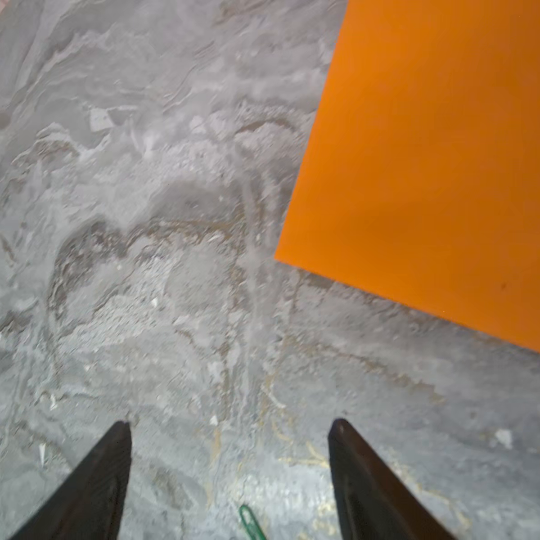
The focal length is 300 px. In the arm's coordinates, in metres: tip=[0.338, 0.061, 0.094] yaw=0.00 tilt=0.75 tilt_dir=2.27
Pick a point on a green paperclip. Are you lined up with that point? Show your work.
Green paperclip: pixel (247, 516)
Spot straight below the gripper: (311, 378)
Gap right in the picture ~ -0.040 m
Gap up in the picture ~ -0.081 m
Picture right, in the arm's axes = (cos(yaw), sin(yaw)) = (cos(0.00), sin(0.00)) = (1.000, 0.000)
Picture up, in the arm's axes = (-sin(yaw), cos(yaw)) = (0.000, 1.000)
Move = gap right * picture right + gap up * picture up = -0.040 * (1.000, 0.000) + (-0.081) * (0.000, 1.000) = (-0.040, -0.081) m
Target = tip + move = (0.338, 0.061) + (-0.040, -0.081) = (0.298, -0.020) m
Length of the move = sqrt((-0.040)**2 + (-0.081)**2) = 0.090 m
Lined up (within 0.02 m)? 0.090 >= 0.02, so no
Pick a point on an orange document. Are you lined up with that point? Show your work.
Orange document: pixel (488, 195)
Spot straight below the gripper: (311, 378)
Gap right in the picture ~ 0.079 m
Gap up in the picture ~ 0.082 m
Picture right, in the arm's axes = (cos(yaw), sin(yaw)) = (cos(0.00), sin(0.00)) = (1.000, 0.000)
Picture up, in the arm's axes = (-sin(yaw), cos(yaw)) = (0.000, 1.000)
Move = gap right * picture right + gap up * picture up = 0.079 * (1.000, 0.000) + 0.082 * (0.000, 1.000) = (0.079, 0.082) m
Target = tip + move = (0.338, 0.061) + (0.079, 0.082) = (0.417, 0.143) m
Length of the move = sqrt(0.079**2 + 0.082**2) = 0.114 m
Lined up (within 0.02 m)? 0.114 >= 0.02, so no
